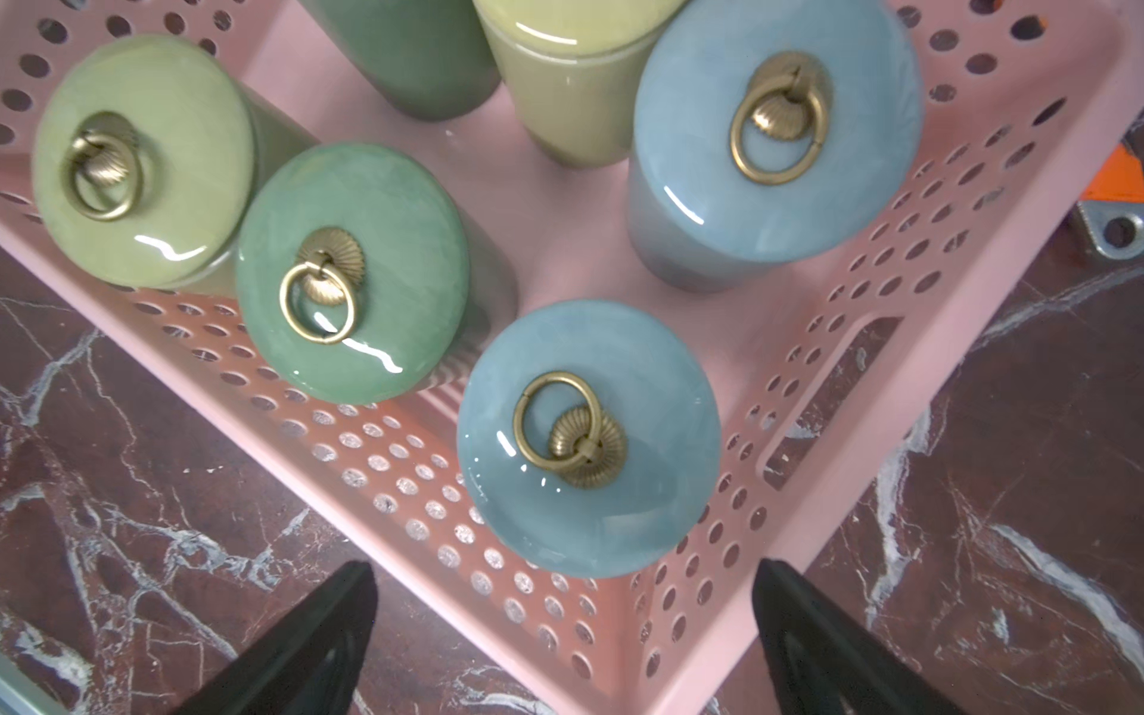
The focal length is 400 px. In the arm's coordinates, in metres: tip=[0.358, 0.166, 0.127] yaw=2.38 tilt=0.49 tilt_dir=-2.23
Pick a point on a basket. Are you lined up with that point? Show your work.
Basket: pixel (1031, 70)
Going straight down, the gripper lands at: (568, 541)
Error right in the image ≈ 0.151 m
Error up in the image ≈ 0.139 m
Image right, in the arm's axes = (cos(yaw), sin(yaw)) = (cos(2.38), sin(2.38)) = (-0.724, 0.690)
Image up, in the arm's axes = (-sin(yaw), cos(yaw)) = (-0.690, -0.724)
Move = error right × image right + error up × image up = 0.151 × (-0.724, 0.690) + 0.139 × (-0.690, -0.724) = (-0.205, 0.004) m
Goal = tip + move = (0.358, 0.166) + (-0.205, 0.004) = (0.153, 0.170) m
Length of the move = √((-0.205)² + 0.004²) = 0.205 m
Lined up (within 0.02 m)? 0.205 ≥ 0.02, so no
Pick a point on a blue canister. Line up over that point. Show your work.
Blue canister: pixel (590, 415)
Going straight down, the gripper lands at: (568, 541)
Error right in the image ≈ 0.006 m
Error up in the image ≈ 0.035 m
Image right, in the arm's axes = (cos(yaw), sin(yaw)) = (cos(2.38), sin(2.38)) = (-0.724, 0.690)
Image up, in the arm's axes = (-sin(yaw), cos(yaw)) = (-0.690, -0.724)
Move = error right × image right + error up × image up = 0.006 × (-0.724, 0.690) + 0.035 × (-0.690, -0.724) = (-0.028, -0.021) m
Goal = tip + move = (0.358, 0.166) + (-0.028, -0.021) = (0.330, 0.145) m
Length of the move = √((-0.028)² + (-0.021)²) = 0.035 m
Lined up before moving (within 0.02 m)? 0.035 ≥ 0.02, so no
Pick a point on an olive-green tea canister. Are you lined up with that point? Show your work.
Olive-green tea canister: pixel (161, 145)
Going straight down, the gripper lands at: (568, 541)
Error right in the image ≈ -0.126 m
Error up in the image ≈ 0.111 m
Image right, in the arm's axes = (cos(yaw), sin(yaw)) = (cos(2.38), sin(2.38)) = (-0.724, 0.690)
Image up, in the arm's axes = (-sin(yaw), cos(yaw)) = (-0.690, -0.724)
Move = error right × image right + error up × image up = -0.126 × (-0.724, 0.690) + 0.111 × (-0.690, -0.724) = (0.015, -0.167) m
Goal = tip + move = (0.358, 0.166) + (0.015, -0.167) = (0.373, -0.001) m
Length of the move = √(0.015² + (-0.167)²) = 0.168 m
Lined up (within 0.02 m)? 0.168 ≥ 0.02, so no
